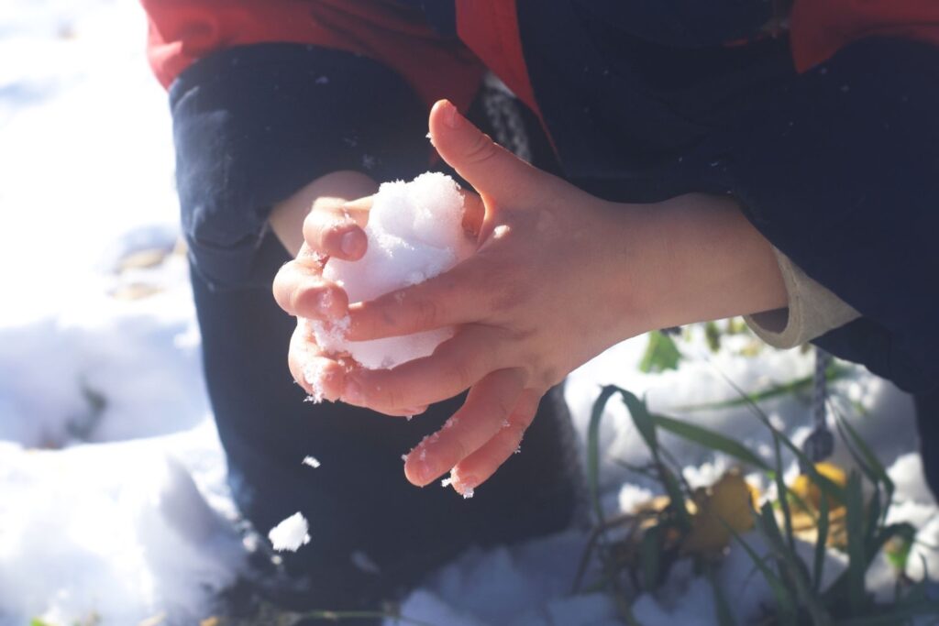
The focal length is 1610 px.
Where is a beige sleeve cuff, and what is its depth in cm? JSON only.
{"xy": [800, 311], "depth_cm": 53.8}
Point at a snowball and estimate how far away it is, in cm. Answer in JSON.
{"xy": [400, 262], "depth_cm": 47.5}
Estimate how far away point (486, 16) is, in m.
0.571
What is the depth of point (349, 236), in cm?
45.9
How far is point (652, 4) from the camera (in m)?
0.547
